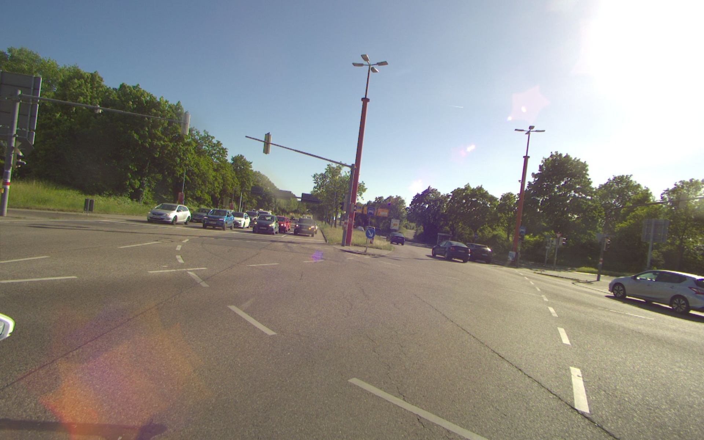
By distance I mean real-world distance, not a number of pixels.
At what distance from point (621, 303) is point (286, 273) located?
13.5 m

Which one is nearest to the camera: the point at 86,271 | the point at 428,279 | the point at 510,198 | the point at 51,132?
the point at 86,271

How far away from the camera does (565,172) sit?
45602mm

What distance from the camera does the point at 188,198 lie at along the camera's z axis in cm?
5612

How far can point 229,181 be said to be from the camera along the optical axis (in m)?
62.2

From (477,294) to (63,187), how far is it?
38.8m

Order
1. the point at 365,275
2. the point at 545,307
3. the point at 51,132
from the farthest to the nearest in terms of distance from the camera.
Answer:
the point at 51,132 → the point at 365,275 → the point at 545,307

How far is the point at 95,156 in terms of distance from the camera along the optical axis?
3586 cm

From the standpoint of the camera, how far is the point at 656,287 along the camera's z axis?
48.2ft

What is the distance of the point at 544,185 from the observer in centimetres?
4866

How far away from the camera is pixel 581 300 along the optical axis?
13.3 m

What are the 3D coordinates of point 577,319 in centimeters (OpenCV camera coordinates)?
(553, 212, 894)

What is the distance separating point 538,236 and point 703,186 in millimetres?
17078

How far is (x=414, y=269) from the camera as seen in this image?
1589 cm

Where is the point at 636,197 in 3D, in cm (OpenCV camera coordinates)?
(4105, -454, 5249)

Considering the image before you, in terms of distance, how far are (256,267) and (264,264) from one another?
962 mm

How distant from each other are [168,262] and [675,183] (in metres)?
52.8

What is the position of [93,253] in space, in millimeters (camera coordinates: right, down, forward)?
(-6825, 592, 9499)

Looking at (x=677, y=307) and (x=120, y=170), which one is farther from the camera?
(x=120, y=170)

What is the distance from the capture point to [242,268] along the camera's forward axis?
9874 millimetres

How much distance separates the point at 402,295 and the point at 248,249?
882 centimetres

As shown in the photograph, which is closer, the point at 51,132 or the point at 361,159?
the point at 361,159
